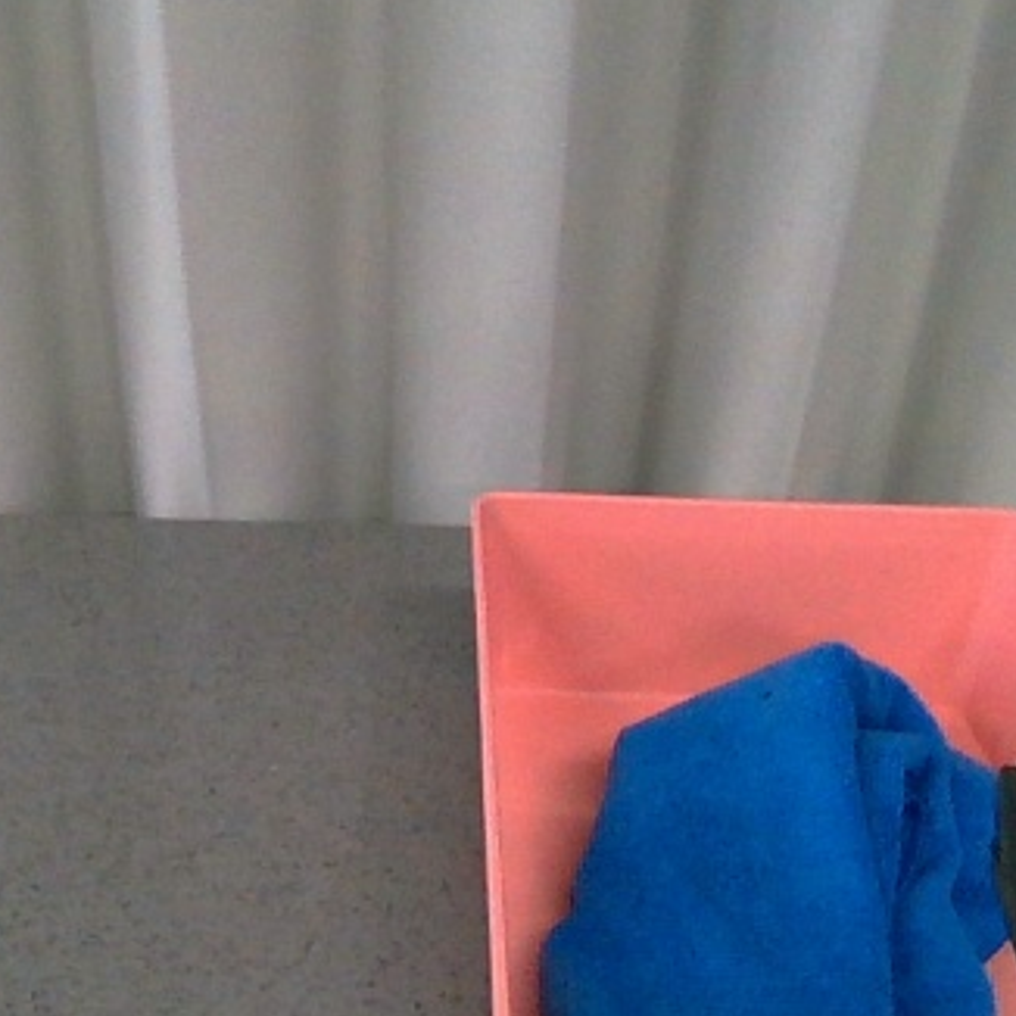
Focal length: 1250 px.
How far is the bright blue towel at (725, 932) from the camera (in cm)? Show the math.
Actual size ~ 13.8 cm
Edges: (569, 913), (987, 964)
Size in the image = sqrt((987 - 569)**2 + (964 - 913)**2) = 421 px
Distance = focal length * actual size / size in the image = 1250 * 13.8 / 421 = 41.0 cm
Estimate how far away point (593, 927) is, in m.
0.420
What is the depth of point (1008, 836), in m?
0.099
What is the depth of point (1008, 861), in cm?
9.9
